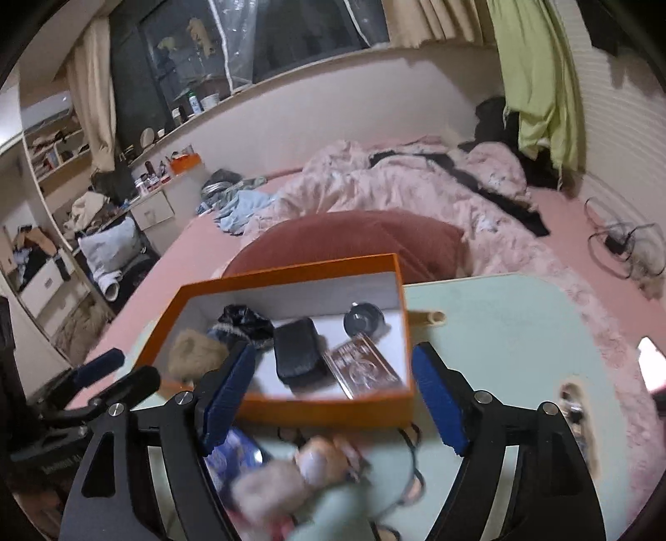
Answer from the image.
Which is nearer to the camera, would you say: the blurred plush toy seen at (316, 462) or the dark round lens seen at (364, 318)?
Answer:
the blurred plush toy
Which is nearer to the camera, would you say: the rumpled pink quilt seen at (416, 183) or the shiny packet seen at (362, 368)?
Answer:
the shiny packet
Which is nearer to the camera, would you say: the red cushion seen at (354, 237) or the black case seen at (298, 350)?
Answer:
the black case
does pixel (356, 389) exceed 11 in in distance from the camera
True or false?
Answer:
false
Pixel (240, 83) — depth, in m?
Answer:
1.054 m
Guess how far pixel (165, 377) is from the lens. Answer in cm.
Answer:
20.6 cm
